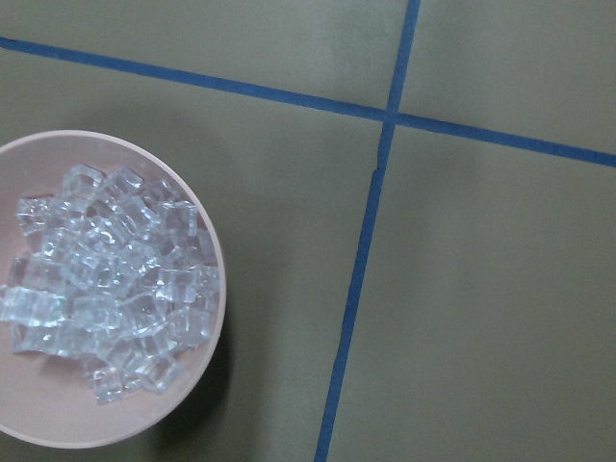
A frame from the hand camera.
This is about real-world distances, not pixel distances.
spatial distance the spot at (298, 265) to the spot at (494, 59)	238 mm
the spot at (274, 296) camera range	375 mm
estimated depth of the spot at (298, 265)	375 mm
the spot at (494, 59) depth from viewpoint	372 mm
distance from camera to the spot at (559, 115)	369 mm
